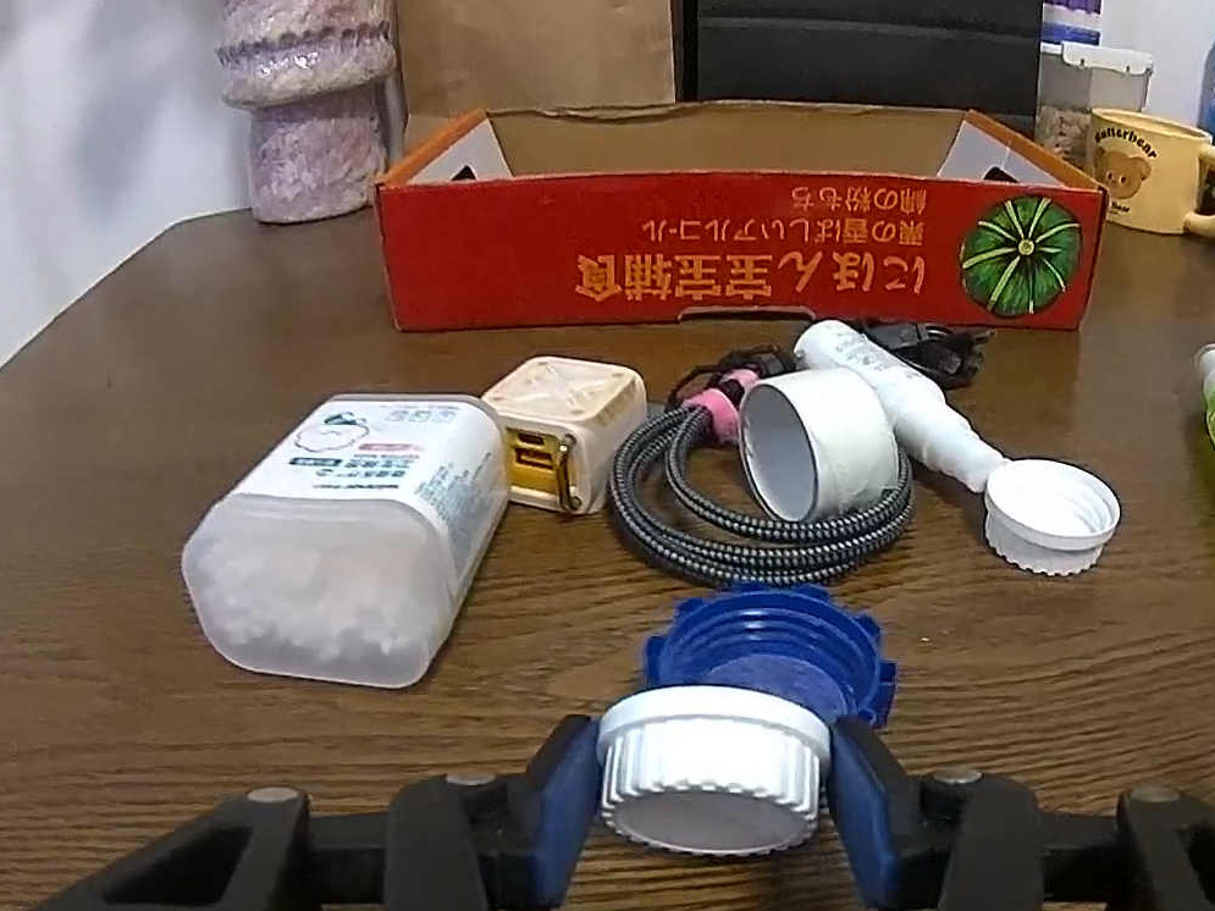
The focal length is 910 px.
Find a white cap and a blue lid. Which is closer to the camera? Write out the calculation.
White cap: pixel (705, 769), depth ≈ 13.5 cm
Blue lid: pixel (785, 644), depth ≈ 19.5 cm
Depths: 13.5 < 19.5
Closer to the camera: white cap
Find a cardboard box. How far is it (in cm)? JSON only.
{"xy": [522, 219], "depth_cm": 37.2}
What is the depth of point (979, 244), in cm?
38.6
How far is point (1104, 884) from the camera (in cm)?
9.6
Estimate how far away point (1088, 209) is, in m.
0.376
